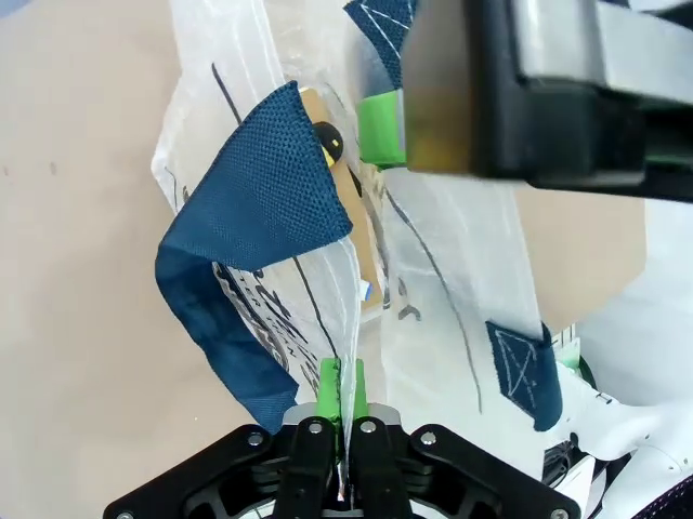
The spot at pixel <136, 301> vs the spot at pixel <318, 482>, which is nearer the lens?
the spot at pixel <318, 482>
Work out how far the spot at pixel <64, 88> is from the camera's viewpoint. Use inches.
roughly 10.8 inches
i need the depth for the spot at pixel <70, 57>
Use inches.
roughly 10.6 inches
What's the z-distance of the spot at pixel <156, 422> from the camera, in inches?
roughly 14.4 inches
